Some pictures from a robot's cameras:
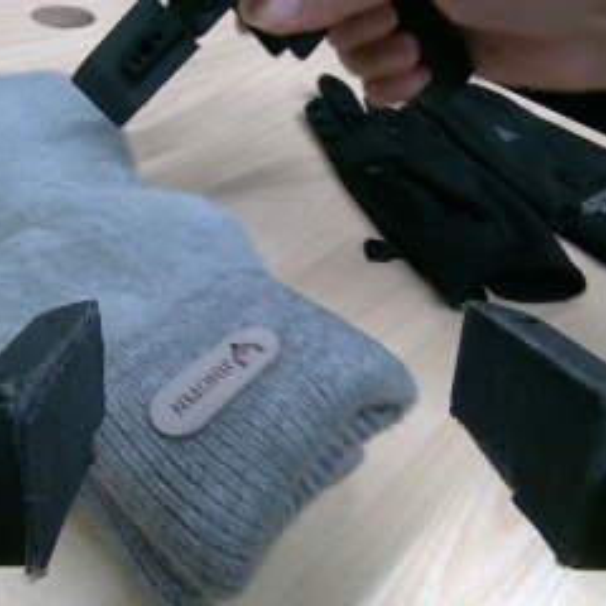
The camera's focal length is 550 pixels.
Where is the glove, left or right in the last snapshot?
right
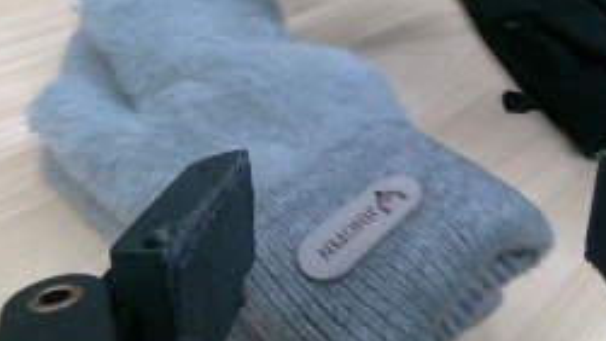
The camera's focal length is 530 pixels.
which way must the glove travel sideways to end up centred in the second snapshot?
left
